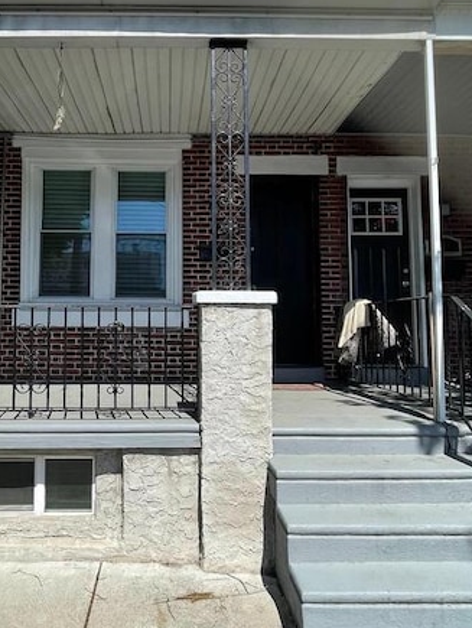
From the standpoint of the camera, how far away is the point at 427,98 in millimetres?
4742

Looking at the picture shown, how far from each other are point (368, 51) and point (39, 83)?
2891mm

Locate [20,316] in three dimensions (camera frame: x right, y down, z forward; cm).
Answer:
(-249, 3, 682)

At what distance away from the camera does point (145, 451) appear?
413 cm

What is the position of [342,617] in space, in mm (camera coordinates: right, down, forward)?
(501, 1464, 3080)

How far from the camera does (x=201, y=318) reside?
410cm

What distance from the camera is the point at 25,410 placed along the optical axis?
447 cm

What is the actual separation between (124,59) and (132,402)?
2.87 metres

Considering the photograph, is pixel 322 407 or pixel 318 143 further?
pixel 318 143

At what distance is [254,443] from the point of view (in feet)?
13.4

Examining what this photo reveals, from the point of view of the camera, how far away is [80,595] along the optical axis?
3.58m

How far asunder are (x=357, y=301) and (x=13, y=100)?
158 inches

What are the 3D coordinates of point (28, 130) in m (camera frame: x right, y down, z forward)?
(-2.39, -2.10, 6.70)

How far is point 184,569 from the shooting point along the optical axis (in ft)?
13.3

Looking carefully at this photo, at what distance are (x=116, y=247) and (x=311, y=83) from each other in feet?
9.23

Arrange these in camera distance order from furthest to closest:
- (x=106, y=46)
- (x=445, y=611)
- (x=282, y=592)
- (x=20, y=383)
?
(x=20, y=383), (x=106, y=46), (x=282, y=592), (x=445, y=611)

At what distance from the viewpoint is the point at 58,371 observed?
674 cm

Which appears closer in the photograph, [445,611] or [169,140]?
[445,611]

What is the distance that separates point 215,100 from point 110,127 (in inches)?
95.1

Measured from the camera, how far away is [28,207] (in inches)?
268

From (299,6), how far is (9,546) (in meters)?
4.43

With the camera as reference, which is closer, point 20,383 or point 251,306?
point 251,306

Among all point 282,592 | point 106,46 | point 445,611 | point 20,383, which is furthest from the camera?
point 20,383
